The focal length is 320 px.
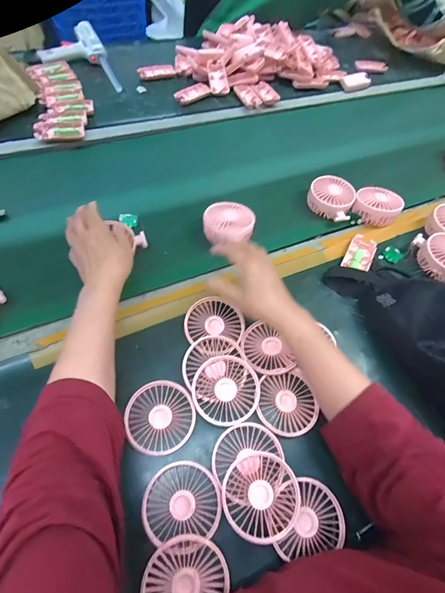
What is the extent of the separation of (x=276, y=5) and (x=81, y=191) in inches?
34.58

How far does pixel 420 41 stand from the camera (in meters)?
1.072

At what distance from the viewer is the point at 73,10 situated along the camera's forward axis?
6.690 feet

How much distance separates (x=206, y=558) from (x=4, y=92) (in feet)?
2.831

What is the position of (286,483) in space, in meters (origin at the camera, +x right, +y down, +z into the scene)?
(0.076, 0.223, 0.387)

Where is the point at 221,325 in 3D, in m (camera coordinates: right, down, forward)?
(-0.001, 0.043, 0.481)

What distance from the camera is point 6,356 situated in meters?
0.436

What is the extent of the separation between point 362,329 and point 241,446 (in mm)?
268

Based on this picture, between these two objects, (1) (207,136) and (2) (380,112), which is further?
(2) (380,112)

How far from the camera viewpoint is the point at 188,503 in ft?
1.222

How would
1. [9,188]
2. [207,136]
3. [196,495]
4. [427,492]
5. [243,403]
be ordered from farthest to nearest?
1. [207,136]
2. [9,188]
3. [243,403]
4. [196,495]
5. [427,492]

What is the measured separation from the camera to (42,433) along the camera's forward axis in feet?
0.886

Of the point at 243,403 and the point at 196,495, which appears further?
the point at 243,403

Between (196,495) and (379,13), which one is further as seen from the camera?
(379,13)

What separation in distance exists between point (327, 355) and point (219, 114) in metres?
0.656

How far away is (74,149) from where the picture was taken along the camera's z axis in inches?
26.09

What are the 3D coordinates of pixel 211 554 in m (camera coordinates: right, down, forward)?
(-0.011, 0.278, 0.348)

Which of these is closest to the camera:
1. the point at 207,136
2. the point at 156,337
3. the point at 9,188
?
the point at 156,337

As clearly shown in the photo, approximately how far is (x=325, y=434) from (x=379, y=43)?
126.0 centimetres

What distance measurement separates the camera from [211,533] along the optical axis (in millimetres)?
361

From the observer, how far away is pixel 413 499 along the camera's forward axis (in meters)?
0.291

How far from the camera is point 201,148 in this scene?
0.781 m

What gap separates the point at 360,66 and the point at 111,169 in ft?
2.588
